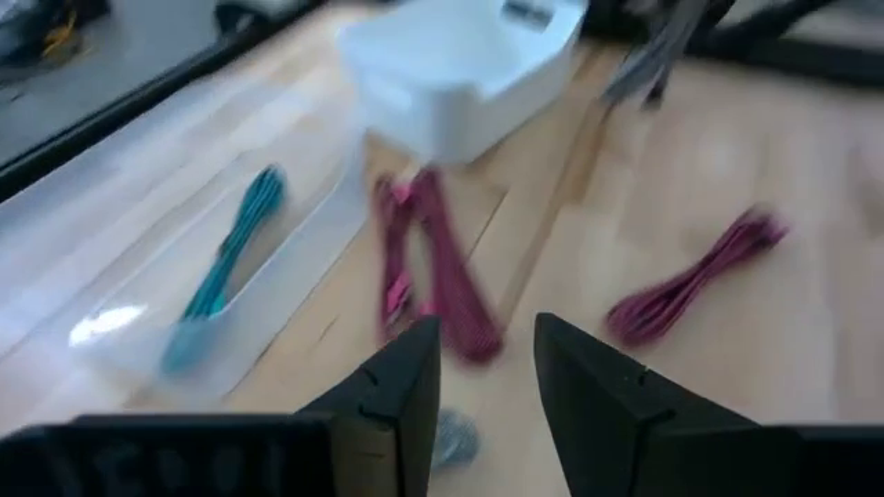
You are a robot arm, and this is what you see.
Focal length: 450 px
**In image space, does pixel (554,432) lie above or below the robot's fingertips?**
Pixel (554,432) appears below the robot's fingertips in the image.

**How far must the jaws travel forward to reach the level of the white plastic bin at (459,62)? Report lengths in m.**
The along-axis distance from the fingertips to the white plastic bin at (459,62) works out to 0.424 m.

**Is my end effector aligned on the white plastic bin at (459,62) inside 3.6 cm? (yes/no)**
No

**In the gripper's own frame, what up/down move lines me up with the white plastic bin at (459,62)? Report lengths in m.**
The TCP, moving up or down in the gripper frame to center on the white plastic bin at (459,62), needs to go 0.084 m up.

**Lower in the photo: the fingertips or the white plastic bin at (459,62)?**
In the photo, the fingertips appear lower than the white plastic bin at (459,62).

